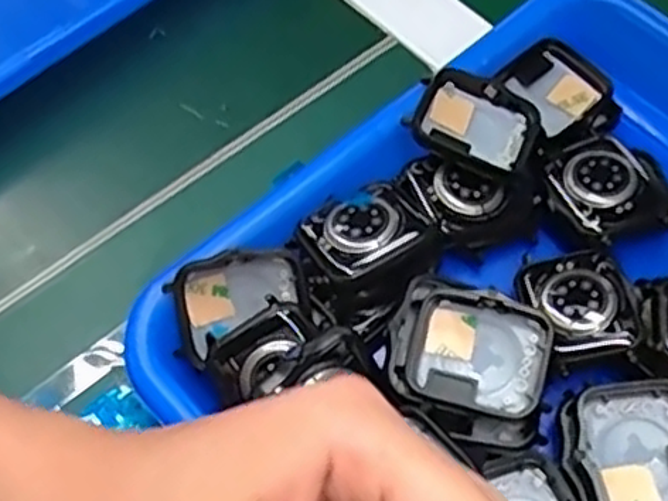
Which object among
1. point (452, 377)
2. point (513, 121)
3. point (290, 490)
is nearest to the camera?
point (290, 490)

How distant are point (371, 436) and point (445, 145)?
14.8 centimetres

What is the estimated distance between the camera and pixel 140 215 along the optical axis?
0.341m

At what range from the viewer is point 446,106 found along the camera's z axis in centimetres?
31.1

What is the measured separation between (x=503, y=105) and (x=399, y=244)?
0.075 m

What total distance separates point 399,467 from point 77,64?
28.0cm

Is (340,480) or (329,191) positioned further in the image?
(329,191)

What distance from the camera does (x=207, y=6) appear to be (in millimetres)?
405

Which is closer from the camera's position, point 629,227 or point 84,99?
point 629,227

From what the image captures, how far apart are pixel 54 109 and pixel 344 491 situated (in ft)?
0.856

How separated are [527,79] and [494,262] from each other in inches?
3.12

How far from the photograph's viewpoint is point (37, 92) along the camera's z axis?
380 millimetres

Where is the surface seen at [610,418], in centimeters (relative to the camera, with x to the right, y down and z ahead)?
(8.7, 5.3, 27.0)

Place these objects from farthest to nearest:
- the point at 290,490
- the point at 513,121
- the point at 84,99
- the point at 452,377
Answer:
the point at 84,99 → the point at 513,121 → the point at 452,377 → the point at 290,490

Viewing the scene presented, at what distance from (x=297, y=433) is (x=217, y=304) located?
0.105 metres

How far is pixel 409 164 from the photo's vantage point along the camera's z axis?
0.305 meters

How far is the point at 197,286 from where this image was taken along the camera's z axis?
27.6 centimetres

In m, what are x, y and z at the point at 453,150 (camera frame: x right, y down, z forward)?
(0.042, -0.035, 0.301)

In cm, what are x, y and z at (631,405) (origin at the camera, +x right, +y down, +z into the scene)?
(9.3, 4.9, 27.0)

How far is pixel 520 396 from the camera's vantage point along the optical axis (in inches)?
10.32

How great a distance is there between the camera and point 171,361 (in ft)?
0.902

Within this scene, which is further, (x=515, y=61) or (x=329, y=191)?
(x=515, y=61)

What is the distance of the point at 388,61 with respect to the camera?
39.0cm
